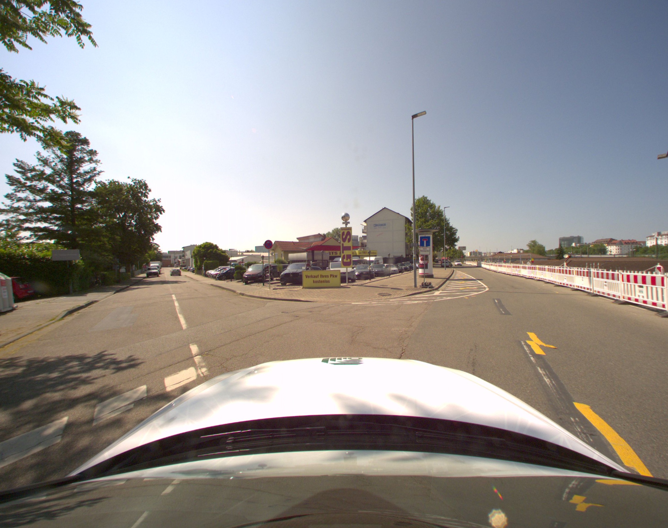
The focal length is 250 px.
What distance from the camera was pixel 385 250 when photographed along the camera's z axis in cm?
6417

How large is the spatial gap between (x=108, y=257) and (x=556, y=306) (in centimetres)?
3496

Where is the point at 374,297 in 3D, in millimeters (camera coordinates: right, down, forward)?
(1747, 1675, 12195)

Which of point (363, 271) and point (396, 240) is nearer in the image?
point (363, 271)

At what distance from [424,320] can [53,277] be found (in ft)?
74.4

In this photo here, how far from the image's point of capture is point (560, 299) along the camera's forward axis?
9.50m

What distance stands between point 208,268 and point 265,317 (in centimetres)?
4336

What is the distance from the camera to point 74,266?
16877 mm

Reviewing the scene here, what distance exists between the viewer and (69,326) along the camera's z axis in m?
7.15

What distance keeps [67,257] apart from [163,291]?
603 cm

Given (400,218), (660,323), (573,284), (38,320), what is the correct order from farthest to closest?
(400,218) → (573,284) → (38,320) → (660,323)

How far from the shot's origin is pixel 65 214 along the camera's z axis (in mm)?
23497

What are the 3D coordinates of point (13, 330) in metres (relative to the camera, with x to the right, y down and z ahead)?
(-8.76, 1.81, 6.72)

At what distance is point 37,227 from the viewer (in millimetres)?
23896

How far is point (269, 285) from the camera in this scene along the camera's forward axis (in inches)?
737

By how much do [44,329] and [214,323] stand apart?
4.76 metres

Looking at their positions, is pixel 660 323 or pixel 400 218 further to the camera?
pixel 400 218

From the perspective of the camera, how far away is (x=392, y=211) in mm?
63353

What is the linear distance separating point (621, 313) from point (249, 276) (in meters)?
21.2

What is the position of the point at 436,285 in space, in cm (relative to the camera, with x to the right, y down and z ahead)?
(610, 142, 1552)

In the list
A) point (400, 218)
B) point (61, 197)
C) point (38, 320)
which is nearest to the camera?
point (38, 320)

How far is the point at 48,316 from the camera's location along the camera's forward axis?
8588mm

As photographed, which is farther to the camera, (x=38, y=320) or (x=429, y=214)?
(x=429, y=214)
